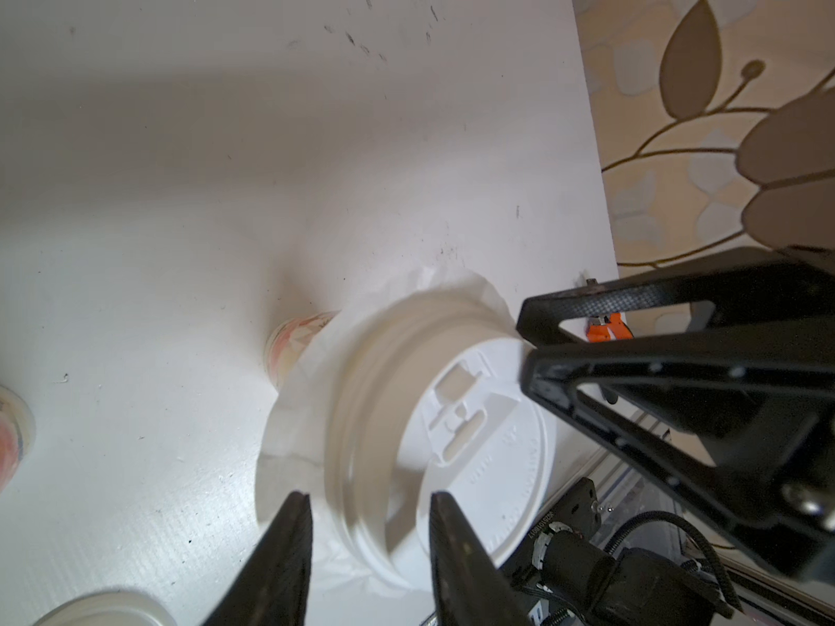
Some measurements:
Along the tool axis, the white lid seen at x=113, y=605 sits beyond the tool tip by 53 mm.
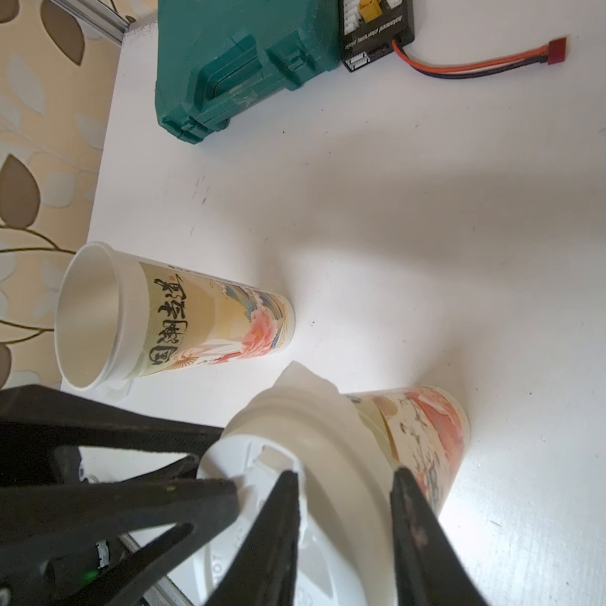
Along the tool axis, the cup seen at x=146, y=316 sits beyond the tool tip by 116 mm.
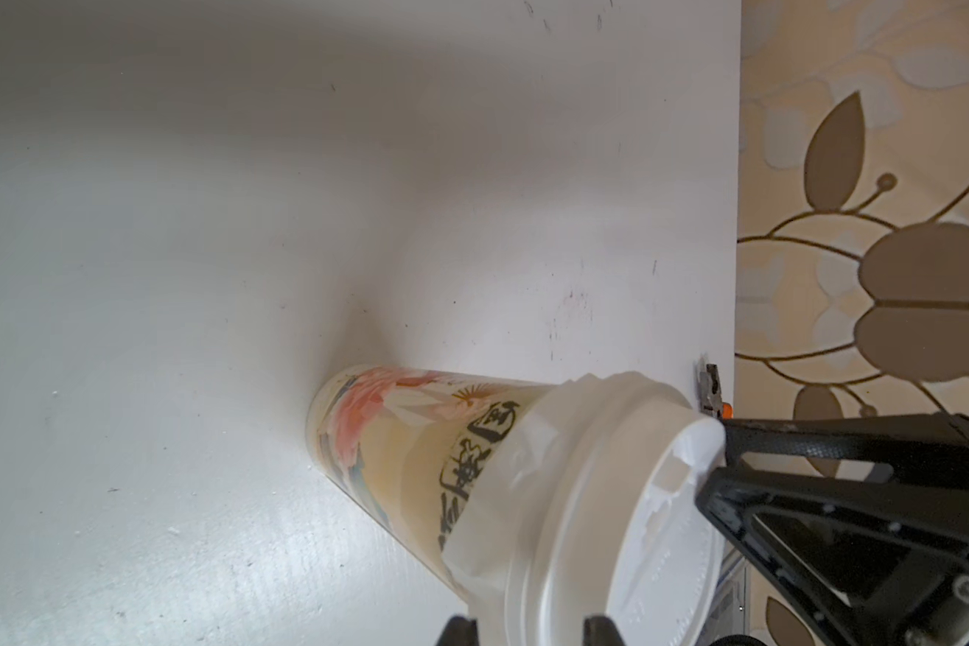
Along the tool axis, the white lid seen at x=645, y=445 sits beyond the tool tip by 39 mm.
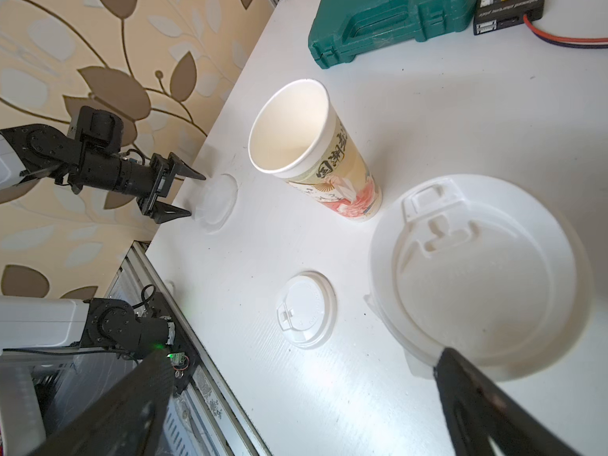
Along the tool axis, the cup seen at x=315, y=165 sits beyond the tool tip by 156 mm.
